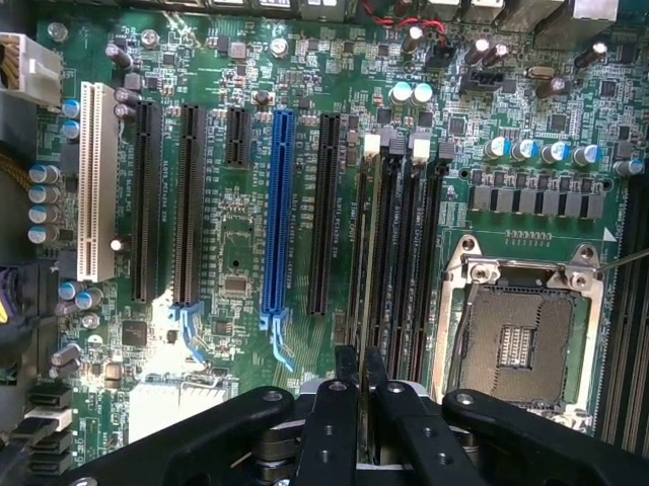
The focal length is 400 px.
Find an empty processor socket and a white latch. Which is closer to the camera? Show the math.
Empty processor socket: at (517, 335), depth ≈ 18.7 cm
White latch: at (372, 145), depth ≈ 16.4 cm
Comparison: 16.4 < 18.7
Closer: white latch
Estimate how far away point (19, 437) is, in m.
0.172
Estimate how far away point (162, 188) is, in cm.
18.2
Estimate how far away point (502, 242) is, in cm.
18.4
